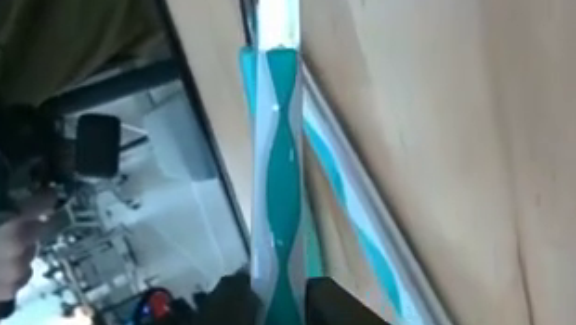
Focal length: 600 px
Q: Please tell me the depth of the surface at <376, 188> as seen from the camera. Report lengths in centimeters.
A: 17.5
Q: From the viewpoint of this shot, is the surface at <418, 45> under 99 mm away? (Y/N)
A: N.
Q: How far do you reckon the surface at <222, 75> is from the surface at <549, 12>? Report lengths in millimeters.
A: 153
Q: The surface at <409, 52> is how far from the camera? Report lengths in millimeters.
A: 140
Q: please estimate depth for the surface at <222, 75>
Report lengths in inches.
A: 9.5
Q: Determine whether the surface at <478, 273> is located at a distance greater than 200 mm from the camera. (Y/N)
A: N.
